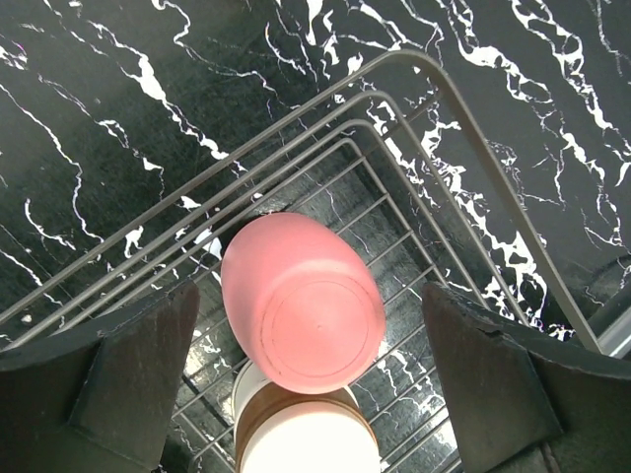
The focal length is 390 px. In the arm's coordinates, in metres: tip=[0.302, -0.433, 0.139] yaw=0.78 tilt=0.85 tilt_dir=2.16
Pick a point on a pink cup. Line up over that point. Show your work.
Pink cup: at (301, 301)
Spot straight below the gripper: (312, 289)
Offset right in the picture ≈ -0.006 m
Offset up in the picture ≈ -0.001 m
Picture right, in the arm's axes = (cos(yaw), sin(yaw)) = (cos(0.78), sin(0.78)) = (0.711, 0.703)
Picture up, in the arm's axes = (-sin(yaw), cos(yaw)) = (-0.703, 0.711)
Move = offset right × picture right + offset up × picture up = -0.006 × (0.711, 0.703) + (-0.001) × (-0.703, 0.711) = (-0.004, -0.005) m
New position = tip + move = (0.302, -0.433) + (-0.004, -0.005) = (0.298, -0.438) m
Distance to move = √((-0.004)² + (-0.005)²) = 0.006 m
Already lined up (within 0.02 m)? 0.006 < 0.02, so yes
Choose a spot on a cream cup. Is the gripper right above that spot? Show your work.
Cream cup: at (307, 434)
Spot straight below the gripper: (312, 289)
Offset right in the picture ≈ 0.002 m
Offset up in the picture ≈ -0.066 m
Picture right, in the arm's axes = (cos(yaw), sin(yaw)) = (cos(0.78), sin(0.78)) = (0.711, 0.703)
Picture up, in the arm's axes = (-sin(yaw), cos(yaw)) = (-0.703, 0.711)
Move = offset right × picture right + offset up × picture up = 0.002 × (0.711, 0.703) + (-0.066) × (-0.703, 0.711) = (0.048, -0.046) m
New position = tip + move = (0.302, -0.433) + (0.048, -0.046) = (0.350, -0.479) m
Distance to move = √(0.048² + (-0.046)²) = 0.066 m
Lined up (within 0.02 m)? 0.066 ≥ 0.02, so no
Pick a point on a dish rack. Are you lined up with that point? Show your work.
Dish rack: at (424, 118)
Spot straight below the gripper: (312, 289)
Offset right in the picture ≈ 0.108 m
Offset up in the picture ≈ 0.105 m
Picture right, in the arm's axes = (cos(yaw), sin(yaw)) = (cos(0.78), sin(0.78)) = (0.711, 0.703)
Picture up, in the arm's axes = (-sin(yaw), cos(yaw)) = (-0.703, 0.711)
Move = offset right × picture right + offset up × picture up = 0.108 × (0.711, 0.703) + 0.105 × (-0.703, 0.711) = (0.003, 0.151) m
New position = tip + move = (0.302, -0.433) + (0.003, 0.151) = (0.305, -0.282) m
Distance to move = √(0.003² + 0.151²) = 0.151 m
Lined up (within 0.02 m)? 0.151 ≥ 0.02, so no
